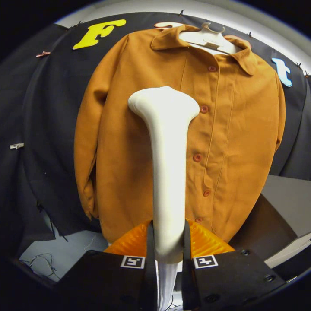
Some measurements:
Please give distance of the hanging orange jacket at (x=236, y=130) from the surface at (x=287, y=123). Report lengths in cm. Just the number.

85.2

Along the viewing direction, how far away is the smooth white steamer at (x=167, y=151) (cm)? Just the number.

13.1

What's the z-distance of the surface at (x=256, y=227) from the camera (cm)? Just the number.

22.2

